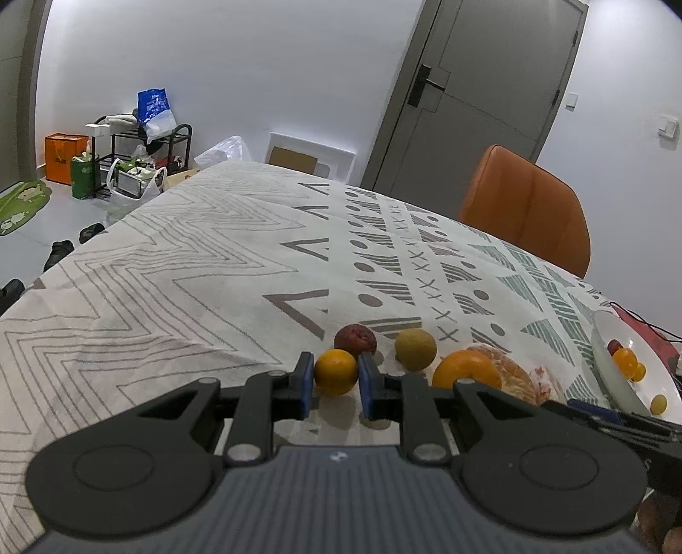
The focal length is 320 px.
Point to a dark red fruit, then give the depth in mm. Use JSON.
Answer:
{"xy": [355, 339], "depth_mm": 181}

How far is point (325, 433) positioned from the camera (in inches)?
5.71

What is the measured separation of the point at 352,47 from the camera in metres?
1.234

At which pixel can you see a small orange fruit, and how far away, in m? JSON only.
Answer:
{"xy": [336, 372], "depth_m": 0.134}

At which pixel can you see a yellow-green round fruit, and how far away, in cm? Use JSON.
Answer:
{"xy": [416, 348], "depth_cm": 19.0}

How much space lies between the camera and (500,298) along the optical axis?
30.5cm

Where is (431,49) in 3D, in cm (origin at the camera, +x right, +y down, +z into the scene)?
(46.3, -116.6, 120.0)

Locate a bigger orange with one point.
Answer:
(467, 372)

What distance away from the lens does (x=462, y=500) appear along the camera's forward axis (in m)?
0.044

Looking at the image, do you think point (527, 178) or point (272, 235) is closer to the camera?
point (272, 235)

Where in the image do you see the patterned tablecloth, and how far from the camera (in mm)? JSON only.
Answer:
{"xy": [192, 273], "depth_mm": 205}

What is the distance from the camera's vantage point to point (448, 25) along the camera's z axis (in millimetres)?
1111

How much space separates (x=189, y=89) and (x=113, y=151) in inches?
26.94

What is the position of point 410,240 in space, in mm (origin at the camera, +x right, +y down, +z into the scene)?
(83, -51, 355)

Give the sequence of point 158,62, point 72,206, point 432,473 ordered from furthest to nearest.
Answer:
point 72,206, point 158,62, point 432,473

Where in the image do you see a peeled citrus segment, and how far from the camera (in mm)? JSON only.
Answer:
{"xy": [514, 375], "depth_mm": 193}

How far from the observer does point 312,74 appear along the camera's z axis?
132.7cm

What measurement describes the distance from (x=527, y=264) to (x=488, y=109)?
1359mm

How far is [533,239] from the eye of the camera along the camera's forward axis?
0.743 m

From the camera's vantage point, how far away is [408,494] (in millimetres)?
47

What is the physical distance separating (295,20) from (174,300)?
1.644 meters

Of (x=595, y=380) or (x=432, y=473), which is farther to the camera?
(x=595, y=380)

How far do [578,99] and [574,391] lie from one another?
1.704m
